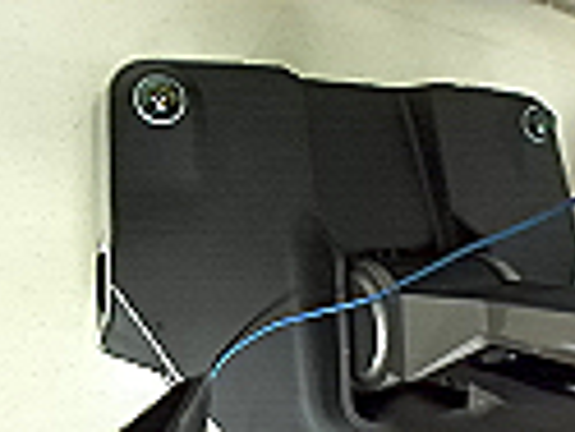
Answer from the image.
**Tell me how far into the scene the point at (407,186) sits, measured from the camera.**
568 mm from the camera.

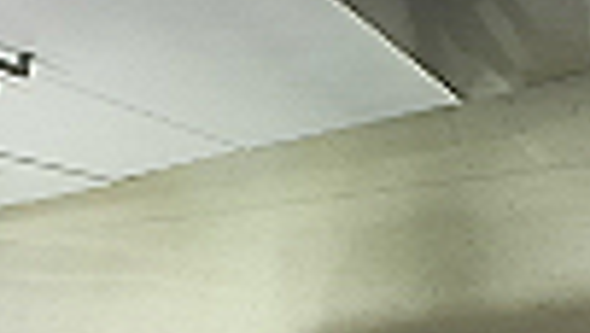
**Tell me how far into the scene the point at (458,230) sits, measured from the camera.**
833 mm from the camera.

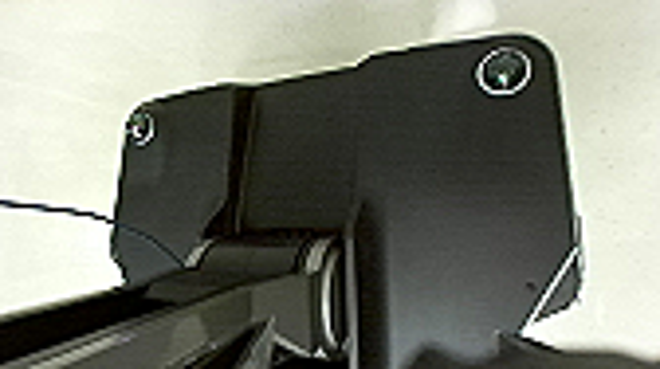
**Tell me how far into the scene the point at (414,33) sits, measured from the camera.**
718 mm from the camera.

